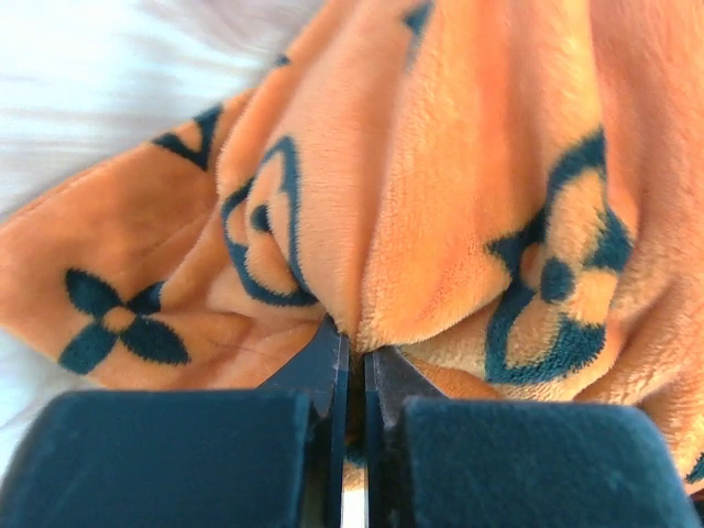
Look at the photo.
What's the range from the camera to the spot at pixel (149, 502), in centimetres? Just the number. 3.0
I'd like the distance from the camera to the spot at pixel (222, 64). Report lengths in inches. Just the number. 8.1
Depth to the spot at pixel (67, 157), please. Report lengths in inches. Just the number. 6.4
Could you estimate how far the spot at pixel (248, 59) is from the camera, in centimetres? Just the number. 21.3
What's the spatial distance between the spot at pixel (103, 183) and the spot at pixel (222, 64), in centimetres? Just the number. 8.5
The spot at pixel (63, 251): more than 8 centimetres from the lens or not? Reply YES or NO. YES.
